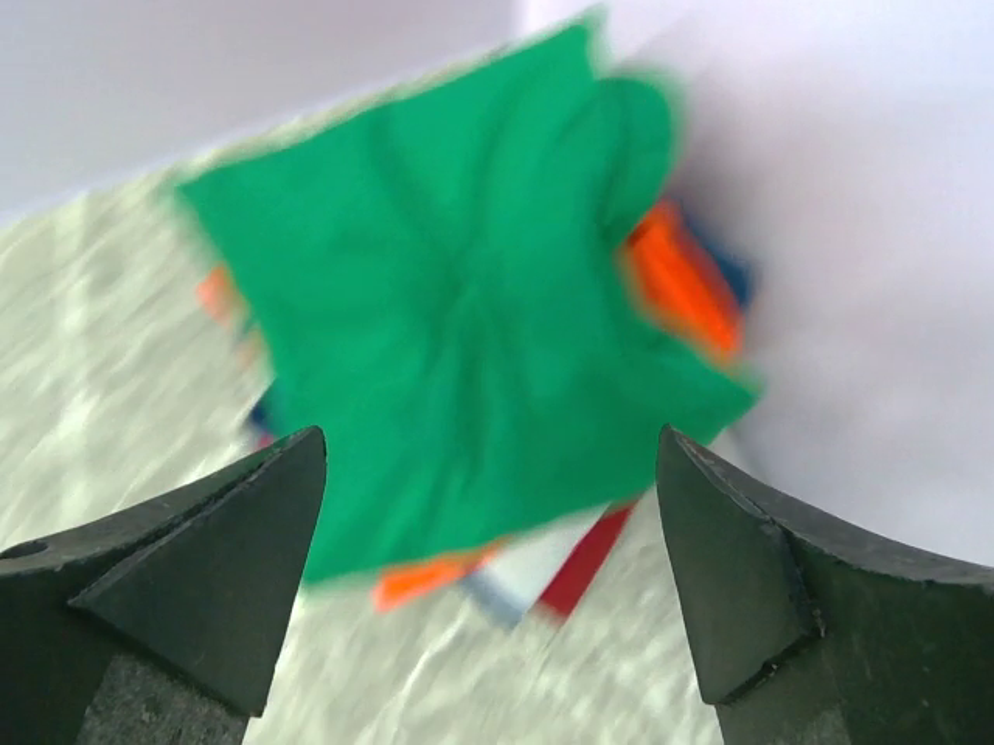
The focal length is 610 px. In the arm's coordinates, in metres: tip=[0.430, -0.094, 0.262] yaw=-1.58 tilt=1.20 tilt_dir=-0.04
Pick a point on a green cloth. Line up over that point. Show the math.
Green cloth: pixel (420, 255)
Spot straight below the gripper: (483, 499)
Error right in the image ≈ -0.029 m
Error up in the image ≈ 0.103 m
Image right, in the arm's axes = (cos(yaw), sin(yaw)) = (cos(-1.58), sin(-1.58)) = (-0.009, -1.000)
Image up, in the arm's axes = (-sin(yaw), cos(yaw)) = (1.000, -0.009)
Move = error right * image right + error up * image up = -0.029 * (-0.009, -1.000) + 0.103 * (1.000, -0.009) = (0.103, 0.028) m
Goal = tip + move = (0.430, -0.094) + (0.103, 0.028) = (0.533, -0.066) m
Distance to move = sqrt(0.103^2 + 0.028^2) = 0.107 m
Lined up before moving (within 0.02 m)? 0.107 >= 0.02, so no
